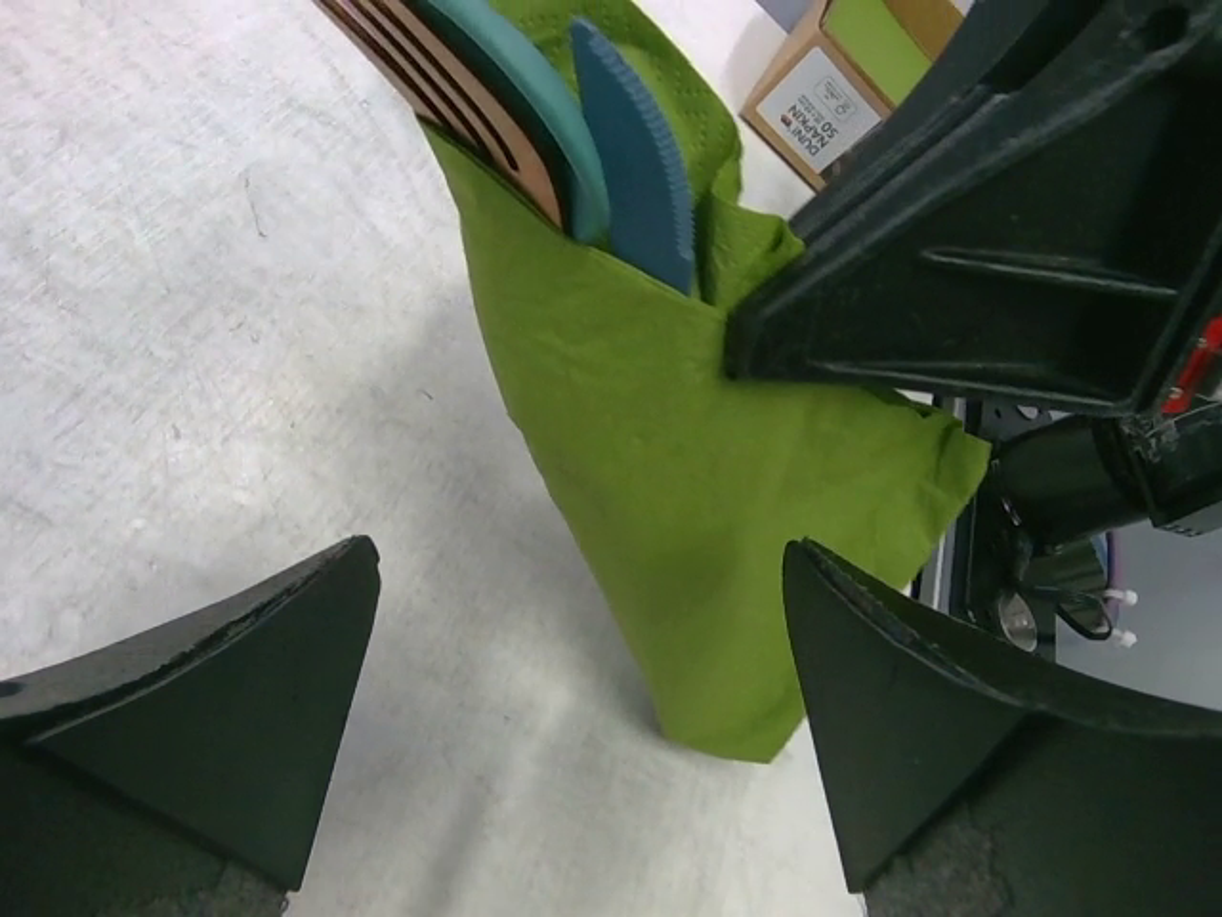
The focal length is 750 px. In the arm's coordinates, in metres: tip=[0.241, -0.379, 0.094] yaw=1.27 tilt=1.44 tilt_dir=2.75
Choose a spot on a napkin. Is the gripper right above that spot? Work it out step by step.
Napkin: at (669, 476)
Where the gripper would land: (435, 647)
Offset right in the image ~ 0.011 m
Offset up in the image ~ 0.014 m
Image right, in the arm's axes = (cos(yaw), sin(yaw)) = (cos(1.27), sin(1.27)) = (0.296, 0.955)
Image up, in the arm's axes = (-sin(yaw), cos(yaw)) = (-0.955, 0.296)
Move = offset right * image right + offset up * image up = 0.011 * (0.296, 0.955) + 0.014 * (-0.955, 0.296) = (-0.010, 0.015) m
New position = tip + move = (0.241, -0.379) + (-0.010, 0.015) = (0.231, -0.364) m
Length of the move = sqrt((-0.010)**2 + 0.015**2) = 0.018 m
Lined up (within 0.02 m)? 0.018 < 0.02, so yes
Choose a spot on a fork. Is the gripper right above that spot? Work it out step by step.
Fork: at (531, 174)
Where the gripper would land: (435, 647)
Offset right in the image ~ -0.040 m, ignoring height (the point only appears right of the landing spot because of the viewpoint)
Offset up in the image ~ 0.032 m
Image right, in the arm's axes = (cos(yaw), sin(yaw)) = (cos(1.27), sin(1.27)) = (0.296, 0.955)
Image up, in the arm's axes = (-sin(yaw), cos(yaw)) = (-0.955, 0.296)
Move = offset right * image right + offset up * image up = -0.040 * (0.296, 0.955) + 0.032 * (-0.955, 0.296) = (-0.042, -0.029) m
New position = tip + move = (0.241, -0.379) + (-0.042, -0.029) = (0.199, -0.408) m
Length of the move = sqrt((-0.042)**2 + (-0.029)**2) = 0.051 m
Lined up (within 0.02 m)? 0.051 >= 0.02, so no
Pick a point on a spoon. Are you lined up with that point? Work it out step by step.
Spoon: at (527, 96)
Where the gripper would land: (435, 647)
Offset right in the image ~ -0.047 m, ignoring height (the point only appears right of the landing spot because of the viewpoint)
Offset up in the image ~ 0.028 m
Image right, in the arm's axes = (cos(yaw), sin(yaw)) = (cos(1.27), sin(1.27)) = (0.296, 0.955)
Image up, in the arm's axes = (-sin(yaw), cos(yaw)) = (-0.955, 0.296)
Move = offset right * image right + offset up * image up = -0.047 * (0.296, 0.955) + 0.028 * (-0.955, 0.296) = (-0.041, -0.037) m
New position = tip + move = (0.241, -0.379) + (-0.041, -0.037) = (0.200, -0.416) m
Length of the move = sqrt((-0.041)**2 + (-0.037)**2) = 0.055 m
Lined up (within 0.02 m)? 0.055 >= 0.02, so no
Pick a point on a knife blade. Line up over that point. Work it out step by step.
Knife blade: at (629, 163)
Where the gripper would land: (435, 647)
Offset right in the image ~ -0.030 m, ignoring height (the point only appears right of the landing spot because of the viewpoint)
Offset up in the image ~ 0.032 m
Image right, in the arm's axes = (cos(yaw), sin(yaw)) = (cos(1.27), sin(1.27)) = (0.296, 0.955)
Image up, in the arm's axes = (-sin(yaw), cos(yaw)) = (-0.955, 0.296)
Move = offset right * image right + offset up * image up = -0.030 * (0.296, 0.955) + 0.032 * (-0.955, 0.296) = (-0.039, -0.019) m
New position = tip + move = (0.241, -0.379) + (-0.039, -0.019) = (0.202, -0.398) m
Length of the move = sqrt((-0.039)**2 + (-0.019)**2) = 0.043 m
Lined up before the move (within 0.02 m)? 0.043 >= 0.02, so no
